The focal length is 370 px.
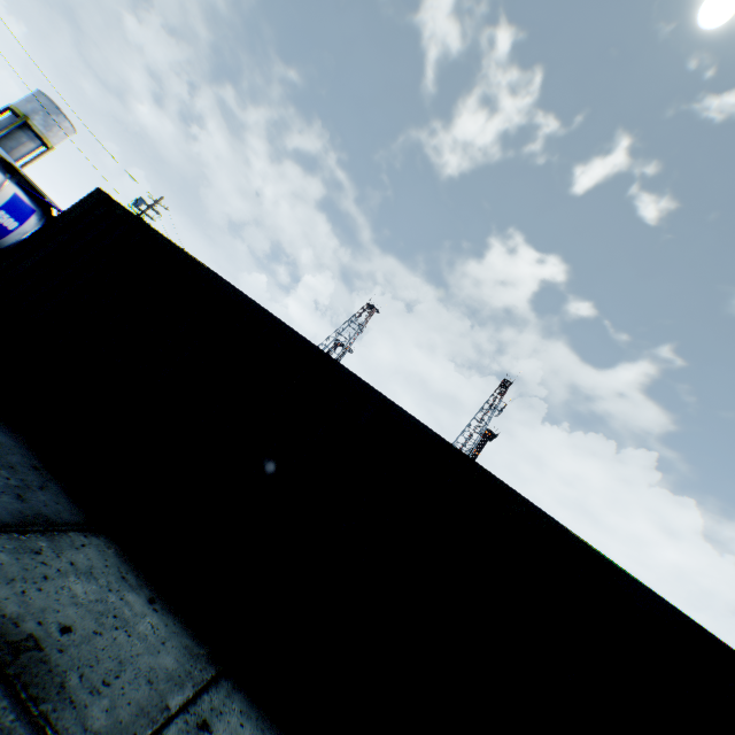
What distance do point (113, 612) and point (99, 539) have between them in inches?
39.1

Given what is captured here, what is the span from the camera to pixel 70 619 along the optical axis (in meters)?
2.59

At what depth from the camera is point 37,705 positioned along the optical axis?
1960 millimetres

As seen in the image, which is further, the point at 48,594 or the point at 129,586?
the point at 129,586

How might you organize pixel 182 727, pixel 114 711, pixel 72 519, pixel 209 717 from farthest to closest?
pixel 72 519, pixel 209 717, pixel 182 727, pixel 114 711

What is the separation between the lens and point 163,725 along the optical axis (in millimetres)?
2404

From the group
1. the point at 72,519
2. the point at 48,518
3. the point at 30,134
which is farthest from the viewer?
the point at 30,134

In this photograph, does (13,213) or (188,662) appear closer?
(188,662)

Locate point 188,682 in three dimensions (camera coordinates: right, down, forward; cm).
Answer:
(-140, 247, 288)

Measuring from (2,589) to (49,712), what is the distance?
35.3 inches

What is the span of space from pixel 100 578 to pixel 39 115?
52.0m

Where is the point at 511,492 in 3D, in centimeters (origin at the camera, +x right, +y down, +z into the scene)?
(156, 135, 398)

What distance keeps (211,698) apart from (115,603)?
3.59ft

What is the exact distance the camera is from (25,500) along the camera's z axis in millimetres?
3354

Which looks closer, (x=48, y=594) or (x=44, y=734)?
(x=44, y=734)

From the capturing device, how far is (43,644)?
2.28 m

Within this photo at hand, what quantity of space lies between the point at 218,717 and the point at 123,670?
84 cm

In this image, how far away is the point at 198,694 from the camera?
285 centimetres

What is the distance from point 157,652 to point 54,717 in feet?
3.35

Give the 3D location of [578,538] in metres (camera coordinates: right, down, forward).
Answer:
(2.17, 1.76, 3.79)

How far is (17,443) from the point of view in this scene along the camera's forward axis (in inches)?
161

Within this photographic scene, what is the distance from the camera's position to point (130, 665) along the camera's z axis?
103 inches

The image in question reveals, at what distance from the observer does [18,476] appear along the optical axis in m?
3.59
